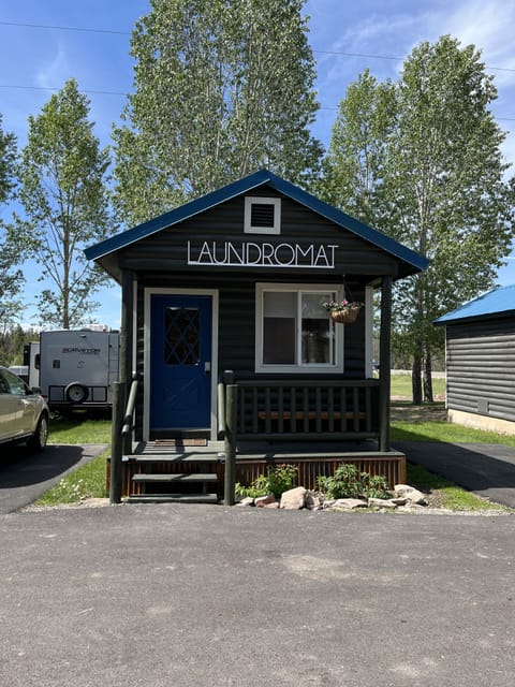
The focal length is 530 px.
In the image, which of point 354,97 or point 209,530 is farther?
point 354,97

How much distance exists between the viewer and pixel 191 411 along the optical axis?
27.9ft

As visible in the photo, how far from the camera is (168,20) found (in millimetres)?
18297

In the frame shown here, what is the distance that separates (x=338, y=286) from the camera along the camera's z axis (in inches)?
336

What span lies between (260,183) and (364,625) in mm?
5803

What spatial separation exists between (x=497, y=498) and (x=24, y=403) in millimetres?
7760

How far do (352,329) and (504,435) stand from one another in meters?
7.16

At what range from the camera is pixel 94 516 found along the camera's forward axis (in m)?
5.88

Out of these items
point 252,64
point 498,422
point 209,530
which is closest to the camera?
point 209,530

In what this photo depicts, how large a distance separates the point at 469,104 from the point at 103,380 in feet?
55.1

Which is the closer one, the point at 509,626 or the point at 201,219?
the point at 509,626

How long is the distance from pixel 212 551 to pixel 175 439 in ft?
12.0

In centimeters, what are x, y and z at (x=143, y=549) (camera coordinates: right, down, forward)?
(-106, 190, 485)

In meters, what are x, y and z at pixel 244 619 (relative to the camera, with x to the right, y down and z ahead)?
(-0.09, 1.85, 3.52)

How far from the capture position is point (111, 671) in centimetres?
291

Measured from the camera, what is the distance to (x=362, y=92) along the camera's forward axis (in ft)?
72.3

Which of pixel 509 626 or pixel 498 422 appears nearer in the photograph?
pixel 509 626

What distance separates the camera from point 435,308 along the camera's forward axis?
800 inches

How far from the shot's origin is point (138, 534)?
5277 millimetres

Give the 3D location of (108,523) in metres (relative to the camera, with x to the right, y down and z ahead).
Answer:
(-1.60, 1.93, 5.65)

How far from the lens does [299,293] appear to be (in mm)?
8500

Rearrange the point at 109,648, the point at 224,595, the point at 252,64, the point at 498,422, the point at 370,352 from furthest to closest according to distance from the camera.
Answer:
the point at 252,64 > the point at 498,422 > the point at 370,352 > the point at 224,595 > the point at 109,648

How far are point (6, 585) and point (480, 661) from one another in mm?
3393
